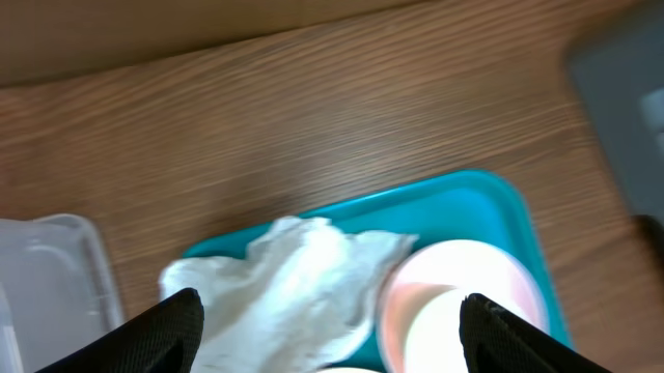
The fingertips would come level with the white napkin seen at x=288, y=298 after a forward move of 5 inches.
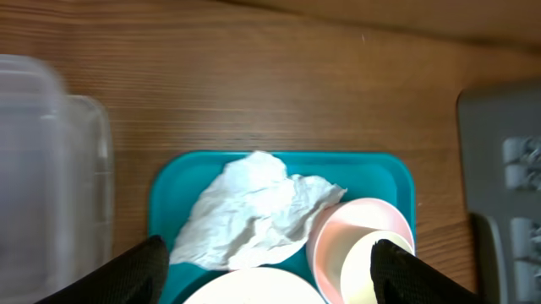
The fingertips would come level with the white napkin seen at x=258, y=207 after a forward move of 6 inches.
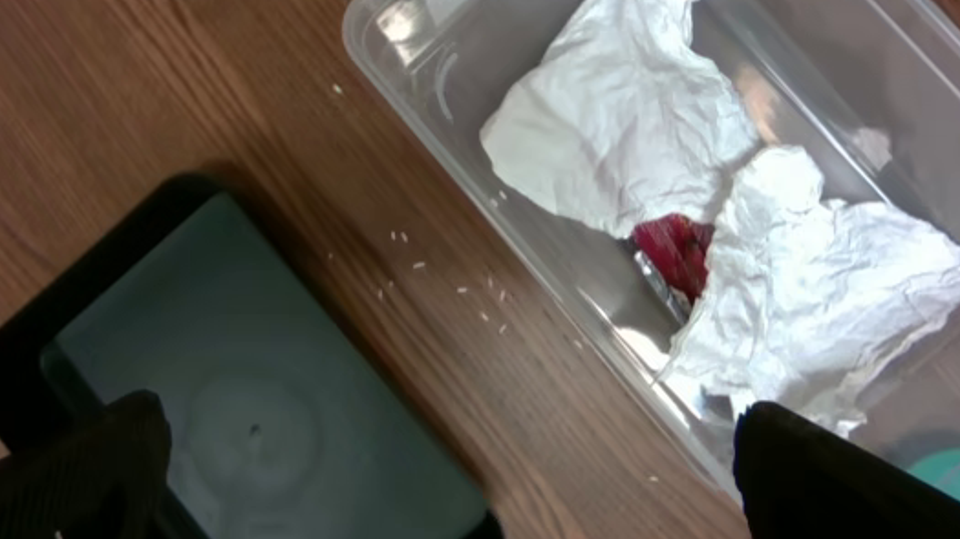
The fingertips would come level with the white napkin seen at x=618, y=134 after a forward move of 9 inches.
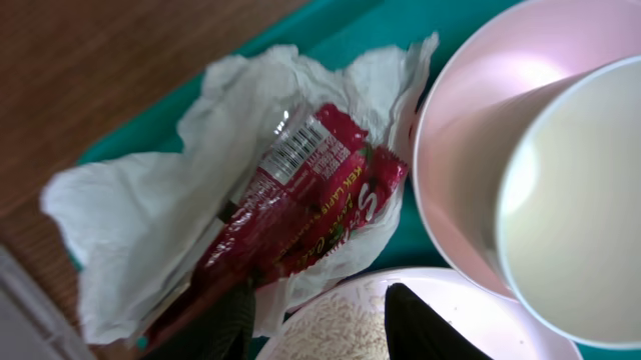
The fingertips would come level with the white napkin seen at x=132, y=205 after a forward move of 2 inches.
